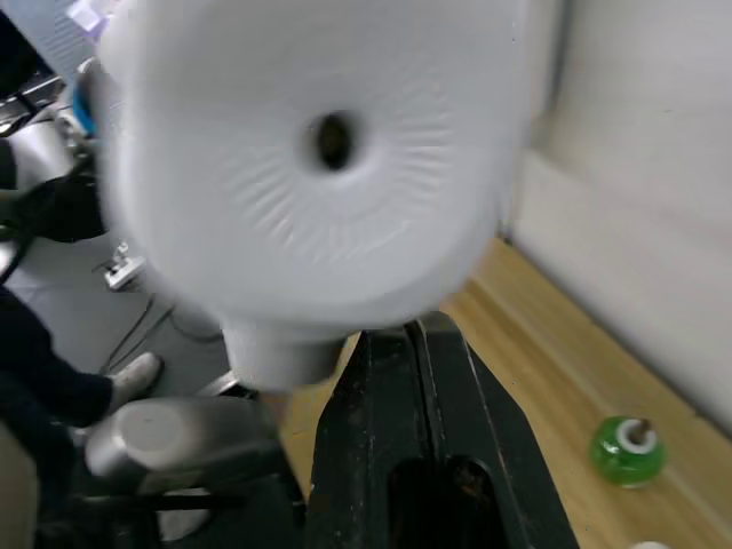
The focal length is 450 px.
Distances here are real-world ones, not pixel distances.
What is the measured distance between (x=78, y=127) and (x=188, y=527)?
811 mm

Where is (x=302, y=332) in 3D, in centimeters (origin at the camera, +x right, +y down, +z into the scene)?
(-0.9, 0.9, 6.5)

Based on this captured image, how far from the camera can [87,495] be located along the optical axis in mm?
364

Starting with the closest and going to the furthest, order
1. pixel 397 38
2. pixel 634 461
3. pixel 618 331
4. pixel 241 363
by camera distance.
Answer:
1. pixel 397 38
2. pixel 241 363
3. pixel 634 461
4. pixel 618 331

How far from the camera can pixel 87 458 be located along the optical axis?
0.401 meters

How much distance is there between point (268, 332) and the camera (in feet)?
0.218

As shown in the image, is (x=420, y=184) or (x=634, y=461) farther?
(x=634, y=461)

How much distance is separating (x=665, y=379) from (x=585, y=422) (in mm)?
73

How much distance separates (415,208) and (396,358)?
24 mm

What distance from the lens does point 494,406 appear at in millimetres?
65

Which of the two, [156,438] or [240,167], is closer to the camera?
[240,167]

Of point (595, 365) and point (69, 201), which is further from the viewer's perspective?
point (595, 365)

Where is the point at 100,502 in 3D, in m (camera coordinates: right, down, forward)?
(-0.218, 0.187, 0.364)

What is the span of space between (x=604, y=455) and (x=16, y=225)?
0.417 metres

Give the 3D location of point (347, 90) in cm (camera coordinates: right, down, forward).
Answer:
(-0.3, -2.3, 5.7)

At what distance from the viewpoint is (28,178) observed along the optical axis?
28.8cm

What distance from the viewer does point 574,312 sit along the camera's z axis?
410 millimetres

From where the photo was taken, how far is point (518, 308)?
0.424 meters

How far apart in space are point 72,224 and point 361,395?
32.5 cm

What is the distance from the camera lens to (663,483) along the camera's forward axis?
30.7cm

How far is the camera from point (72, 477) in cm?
37.8

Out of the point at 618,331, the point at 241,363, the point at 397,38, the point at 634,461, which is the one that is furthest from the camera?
the point at 618,331
